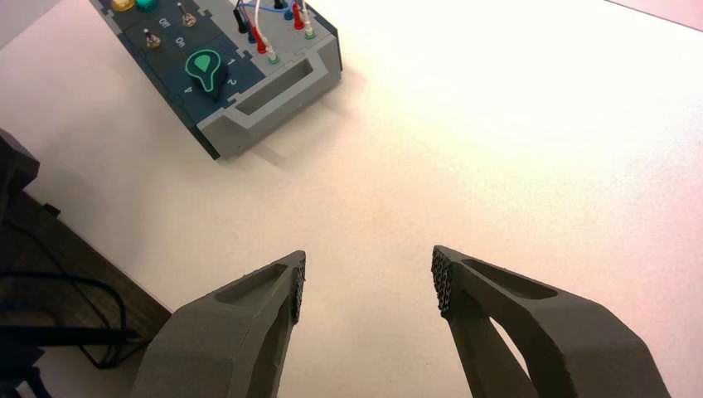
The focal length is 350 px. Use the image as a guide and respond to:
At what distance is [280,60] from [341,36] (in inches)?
6.45

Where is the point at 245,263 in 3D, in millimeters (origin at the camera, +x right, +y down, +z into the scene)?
(-125, 80, 424)

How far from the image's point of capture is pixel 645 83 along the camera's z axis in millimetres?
472

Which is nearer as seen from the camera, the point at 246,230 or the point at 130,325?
the point at 246,230

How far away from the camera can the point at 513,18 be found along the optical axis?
1.749 feet

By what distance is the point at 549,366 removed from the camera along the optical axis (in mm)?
73

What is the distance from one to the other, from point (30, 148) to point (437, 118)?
1.941 ft

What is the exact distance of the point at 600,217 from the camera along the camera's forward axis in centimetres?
40.9

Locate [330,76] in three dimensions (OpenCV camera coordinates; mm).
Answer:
(-26, -158, 463)

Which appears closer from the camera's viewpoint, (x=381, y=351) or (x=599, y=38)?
(x=381, y=351)

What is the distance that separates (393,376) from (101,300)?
1.866 ft

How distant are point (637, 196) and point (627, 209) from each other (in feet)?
0.071

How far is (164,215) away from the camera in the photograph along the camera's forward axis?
17.98 inches

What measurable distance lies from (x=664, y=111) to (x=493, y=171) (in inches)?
9.48

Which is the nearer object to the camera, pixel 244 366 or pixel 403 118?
pixel 244 366

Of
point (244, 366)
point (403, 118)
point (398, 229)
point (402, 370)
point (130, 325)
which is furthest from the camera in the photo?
point (130, 325)

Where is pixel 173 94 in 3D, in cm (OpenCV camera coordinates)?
(-21.4, -12.5, 42.6)

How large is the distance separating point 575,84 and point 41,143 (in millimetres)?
770

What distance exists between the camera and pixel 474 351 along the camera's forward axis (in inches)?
4.30

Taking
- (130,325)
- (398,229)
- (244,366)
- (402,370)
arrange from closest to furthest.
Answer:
(244,366), (402,370), (398,229), (130,325)

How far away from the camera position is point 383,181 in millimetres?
449

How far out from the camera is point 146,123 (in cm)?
51.5

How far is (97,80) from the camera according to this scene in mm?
554
